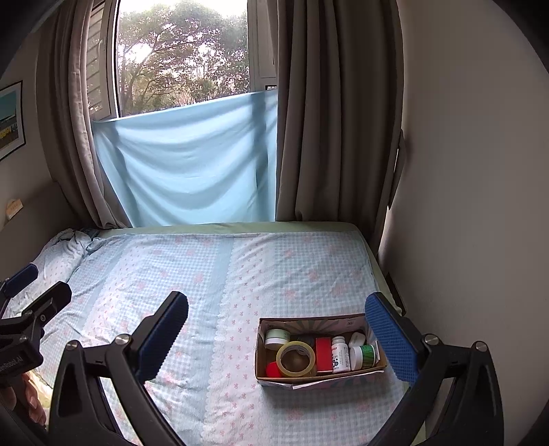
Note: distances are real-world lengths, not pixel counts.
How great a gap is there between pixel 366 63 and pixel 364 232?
2.696 ft

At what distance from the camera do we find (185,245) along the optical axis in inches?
34.31

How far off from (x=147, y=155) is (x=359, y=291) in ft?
4.015

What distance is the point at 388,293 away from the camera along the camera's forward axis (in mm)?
637

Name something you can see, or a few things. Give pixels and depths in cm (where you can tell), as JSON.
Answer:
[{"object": "white bottle", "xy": [340, 353], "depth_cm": 45.2}, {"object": "tape roll", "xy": [296, 357], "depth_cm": 47.5}, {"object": "green-banded container", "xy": [364, 355], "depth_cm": 43.2}, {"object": "box", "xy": [319, 379], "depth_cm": 37.2}, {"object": "bed", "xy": [240, 274], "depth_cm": 74.0}, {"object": "wall", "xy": [463, 206]}]

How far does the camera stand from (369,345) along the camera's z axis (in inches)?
18.01

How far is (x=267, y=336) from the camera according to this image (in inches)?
19.50

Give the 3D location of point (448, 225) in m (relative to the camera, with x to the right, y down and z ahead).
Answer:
(0.574, -0.015, 0.517)

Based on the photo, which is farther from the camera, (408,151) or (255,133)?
(255,133)

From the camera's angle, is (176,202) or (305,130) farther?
(176,202)

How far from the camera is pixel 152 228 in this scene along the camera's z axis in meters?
0.988

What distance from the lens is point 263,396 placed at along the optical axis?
0.399 metres

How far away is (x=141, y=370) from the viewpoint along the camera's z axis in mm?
63

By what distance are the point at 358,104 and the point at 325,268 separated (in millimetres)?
685

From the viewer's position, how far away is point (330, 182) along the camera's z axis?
907 mm

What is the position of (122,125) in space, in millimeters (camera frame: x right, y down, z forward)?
(-856, -598, 852)

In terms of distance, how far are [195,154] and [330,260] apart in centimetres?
83.4

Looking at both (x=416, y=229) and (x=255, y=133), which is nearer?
(x=416, y=229)
